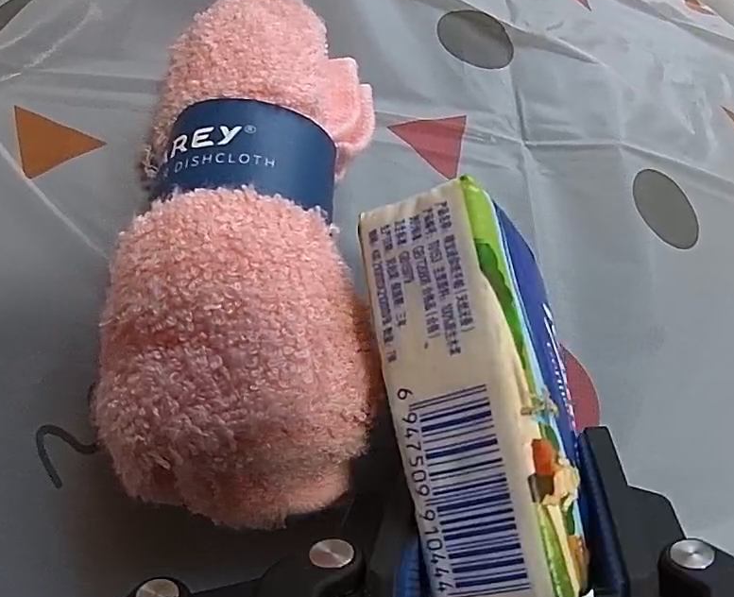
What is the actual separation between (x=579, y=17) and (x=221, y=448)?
24.0 centimetres

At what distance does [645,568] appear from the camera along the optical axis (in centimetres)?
7.0

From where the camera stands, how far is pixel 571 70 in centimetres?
21.0

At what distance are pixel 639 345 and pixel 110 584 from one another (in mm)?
152

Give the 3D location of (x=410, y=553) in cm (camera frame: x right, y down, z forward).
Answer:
(0.5, 3.9, 8.3)

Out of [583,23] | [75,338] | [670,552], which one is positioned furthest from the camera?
[583,23]

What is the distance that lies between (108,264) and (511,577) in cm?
11.4

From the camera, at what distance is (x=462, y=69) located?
194mm

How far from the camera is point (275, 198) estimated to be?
0.11 m

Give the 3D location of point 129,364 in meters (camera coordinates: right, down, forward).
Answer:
(-0.043, 0.012, 0.098)

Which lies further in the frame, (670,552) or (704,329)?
(704,329)

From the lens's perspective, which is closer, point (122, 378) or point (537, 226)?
point (122, 378)

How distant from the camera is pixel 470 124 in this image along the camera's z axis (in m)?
0.18

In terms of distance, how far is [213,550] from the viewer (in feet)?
0.36

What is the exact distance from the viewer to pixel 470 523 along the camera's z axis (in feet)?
0.27

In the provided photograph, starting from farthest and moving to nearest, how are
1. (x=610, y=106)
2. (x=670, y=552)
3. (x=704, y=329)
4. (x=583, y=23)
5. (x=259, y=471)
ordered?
(x=583, y=23) → (x=610, y=106) → (x=704, y=329) → (x=259, y=471) → (x=670, y=552)

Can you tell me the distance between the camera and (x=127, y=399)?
96 millimetres

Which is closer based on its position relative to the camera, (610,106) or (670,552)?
(670,552)

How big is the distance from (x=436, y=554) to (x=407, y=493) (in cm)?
1.4

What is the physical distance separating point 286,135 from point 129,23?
0.10 m

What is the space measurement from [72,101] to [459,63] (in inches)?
5.24

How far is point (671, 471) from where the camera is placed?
13.9 cm

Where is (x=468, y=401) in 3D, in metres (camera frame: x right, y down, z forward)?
(0.015, 0.016, 0.088)
